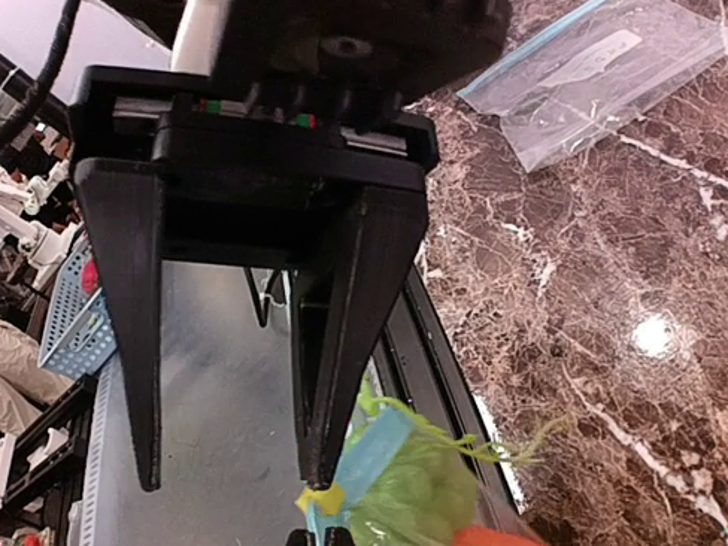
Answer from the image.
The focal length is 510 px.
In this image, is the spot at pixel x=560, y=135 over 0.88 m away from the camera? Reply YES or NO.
NO

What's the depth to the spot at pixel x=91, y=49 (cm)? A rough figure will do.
58 cm

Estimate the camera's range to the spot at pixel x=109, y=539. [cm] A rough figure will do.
45 cm

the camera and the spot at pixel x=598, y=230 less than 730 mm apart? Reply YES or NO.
YES

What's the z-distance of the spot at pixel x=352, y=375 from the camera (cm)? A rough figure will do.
13 cm

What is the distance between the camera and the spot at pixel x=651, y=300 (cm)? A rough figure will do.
27 cm

